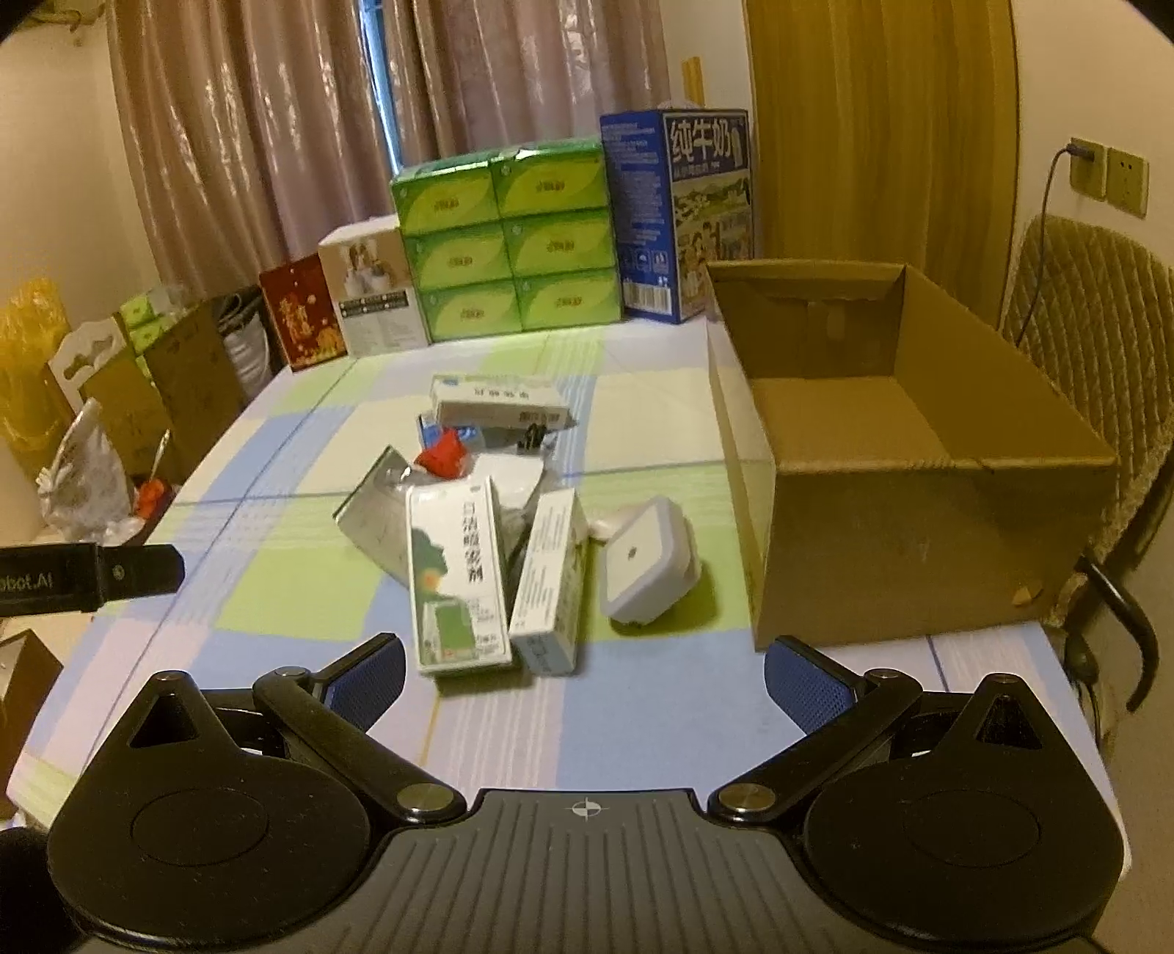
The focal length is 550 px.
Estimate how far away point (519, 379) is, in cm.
52.9
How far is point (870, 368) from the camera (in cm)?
51.2
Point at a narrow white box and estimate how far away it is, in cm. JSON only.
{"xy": [547, 580], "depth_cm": 32.5}
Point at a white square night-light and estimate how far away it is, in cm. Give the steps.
Pixel: (646, 562)
Endpoints: (600, 608), (688, 524)
Apparent size = √((688 − 600)² + (608 − 524)²) = 122 px
Physical size ≈ 7.4 cm
Depth = focal length × physical size ÷ apparent size = 550 × 7.4 ÷ 122 = 33.4 cm
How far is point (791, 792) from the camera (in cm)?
5.7
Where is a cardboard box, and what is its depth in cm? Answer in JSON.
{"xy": [910, 544], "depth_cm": 23.9}
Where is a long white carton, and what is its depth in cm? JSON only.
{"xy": [500, 401], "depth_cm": 47.8}
